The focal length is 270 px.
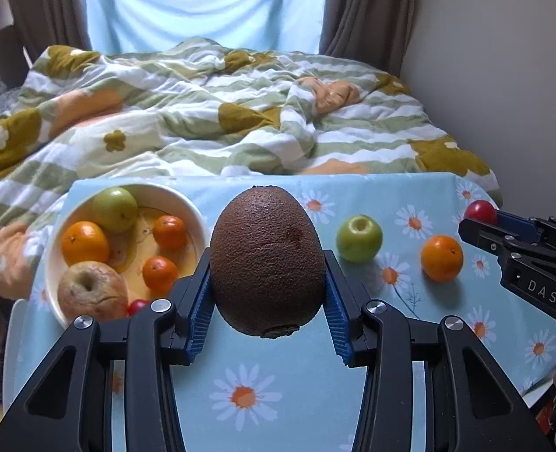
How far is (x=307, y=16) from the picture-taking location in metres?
1.133

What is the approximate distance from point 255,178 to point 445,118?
100.7 centimetres

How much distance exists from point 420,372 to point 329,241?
0.194 m

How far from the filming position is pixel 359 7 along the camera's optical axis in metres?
0.952

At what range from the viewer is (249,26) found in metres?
1.139

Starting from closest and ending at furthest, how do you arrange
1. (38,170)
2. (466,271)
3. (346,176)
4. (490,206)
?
(490,206) → (466,271) → (346,176) → (38,170)

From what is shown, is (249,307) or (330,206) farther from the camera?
(330,206)

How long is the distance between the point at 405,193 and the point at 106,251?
40.6 centimetres

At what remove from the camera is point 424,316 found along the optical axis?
270 mm

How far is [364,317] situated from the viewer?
0.080 metres

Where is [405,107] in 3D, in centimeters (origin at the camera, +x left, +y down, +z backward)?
(-46.5, -41.0, -82.6)

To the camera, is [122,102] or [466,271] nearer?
[466,271]

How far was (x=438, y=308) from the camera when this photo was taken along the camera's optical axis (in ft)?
0.906

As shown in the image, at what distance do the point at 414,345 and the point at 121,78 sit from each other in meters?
0.920

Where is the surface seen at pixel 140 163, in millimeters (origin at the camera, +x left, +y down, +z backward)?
(343, -146, -596)

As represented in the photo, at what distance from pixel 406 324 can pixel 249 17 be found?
4.994ft

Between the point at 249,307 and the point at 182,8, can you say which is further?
the point at 182,8

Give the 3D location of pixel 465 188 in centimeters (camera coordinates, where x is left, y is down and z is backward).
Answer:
(-33.8, -5.3, -39.8)

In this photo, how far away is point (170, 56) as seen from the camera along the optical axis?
91.5 cm

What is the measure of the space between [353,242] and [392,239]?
88 mm

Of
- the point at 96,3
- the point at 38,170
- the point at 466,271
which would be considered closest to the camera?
the point at 466,271

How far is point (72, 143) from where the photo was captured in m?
0.546

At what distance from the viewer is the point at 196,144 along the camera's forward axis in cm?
66.1
